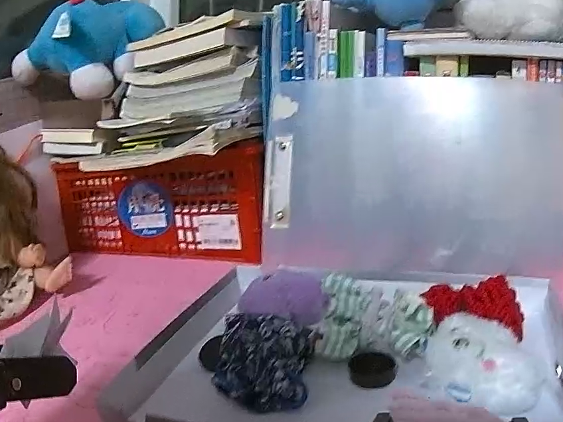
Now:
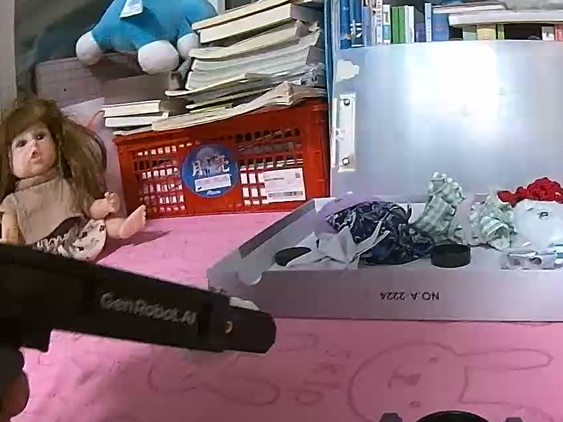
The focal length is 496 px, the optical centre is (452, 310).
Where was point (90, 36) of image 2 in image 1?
[25, 55]
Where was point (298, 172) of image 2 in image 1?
[233, 218]
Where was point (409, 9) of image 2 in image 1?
[359, 35]
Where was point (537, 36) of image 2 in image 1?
[506, 71]
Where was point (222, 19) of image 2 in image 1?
[155, 42]
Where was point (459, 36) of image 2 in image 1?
[415, 68]
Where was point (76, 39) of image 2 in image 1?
[13, 56]
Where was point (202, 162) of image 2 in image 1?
[137, 199]
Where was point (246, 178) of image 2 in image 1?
[181, 220]
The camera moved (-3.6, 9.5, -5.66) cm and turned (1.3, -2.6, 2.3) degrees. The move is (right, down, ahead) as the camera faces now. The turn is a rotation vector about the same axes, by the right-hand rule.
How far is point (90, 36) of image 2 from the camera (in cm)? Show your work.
Match in image 1: (25, 55)
Lens distortion: too large to triangulate
Depth ≈ 50.6 cm
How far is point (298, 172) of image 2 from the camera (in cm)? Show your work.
Match in image 1: (233, 218)
Lens distortion: too large to triangulate
Depth ≈ 60.5 cm
